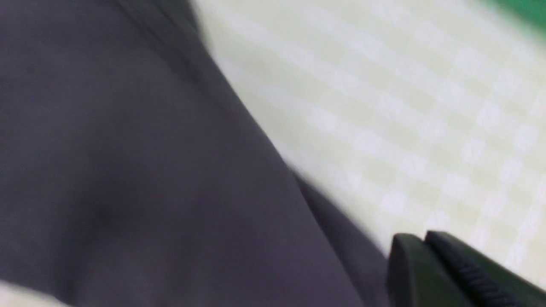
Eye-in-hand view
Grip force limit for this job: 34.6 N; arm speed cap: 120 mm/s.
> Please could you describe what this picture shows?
It is a blurry close view of a dark piece of cloth lying on a pale checked surface, with part of a black gripper at the lower right.
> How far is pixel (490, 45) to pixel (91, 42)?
0.305 m
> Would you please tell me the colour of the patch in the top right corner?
The patch in the top right corner is green.
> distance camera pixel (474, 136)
0.323 m
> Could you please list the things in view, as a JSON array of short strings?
["dark fabric", "pale checked surface", "green patch", "black gripper part"]
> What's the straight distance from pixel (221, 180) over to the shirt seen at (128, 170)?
0.061 m
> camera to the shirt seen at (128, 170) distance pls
0.257 m
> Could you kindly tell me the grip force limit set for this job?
34.6 N
